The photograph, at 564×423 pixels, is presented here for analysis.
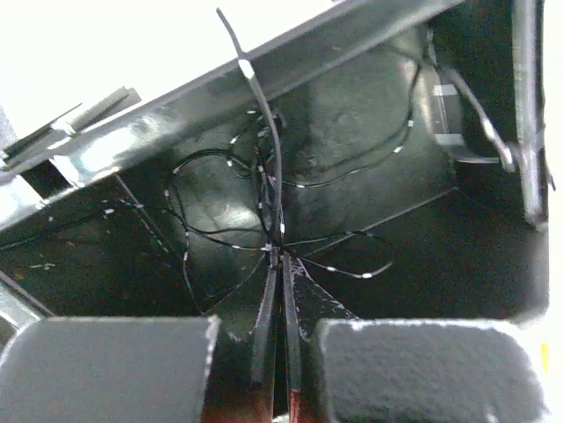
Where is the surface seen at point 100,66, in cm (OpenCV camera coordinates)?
(-7.0, -5.7, 12.9)

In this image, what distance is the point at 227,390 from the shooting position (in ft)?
0.14

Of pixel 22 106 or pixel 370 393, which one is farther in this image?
pixel 22 106

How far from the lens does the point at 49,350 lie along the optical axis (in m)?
0.03

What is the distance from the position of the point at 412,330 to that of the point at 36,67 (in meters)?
0.15

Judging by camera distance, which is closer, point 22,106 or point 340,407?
point 340,407

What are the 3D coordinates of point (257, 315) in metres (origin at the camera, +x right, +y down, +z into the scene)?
(-0.006, 0.023, 0.080)

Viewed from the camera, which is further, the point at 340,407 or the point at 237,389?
the point at 237,389

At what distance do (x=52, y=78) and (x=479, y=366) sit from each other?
0.519 ft

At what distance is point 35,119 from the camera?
5.29 inches

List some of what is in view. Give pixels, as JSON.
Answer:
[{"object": "black bin", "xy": [379, 115]}, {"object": "black cable", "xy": [268, 115]}]

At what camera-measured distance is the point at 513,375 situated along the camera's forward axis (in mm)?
30

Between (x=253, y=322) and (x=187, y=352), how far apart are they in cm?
4.3

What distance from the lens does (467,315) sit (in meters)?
0.17

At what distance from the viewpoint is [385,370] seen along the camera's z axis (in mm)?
30

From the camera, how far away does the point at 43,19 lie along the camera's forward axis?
0.12 metres

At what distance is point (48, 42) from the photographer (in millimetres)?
124
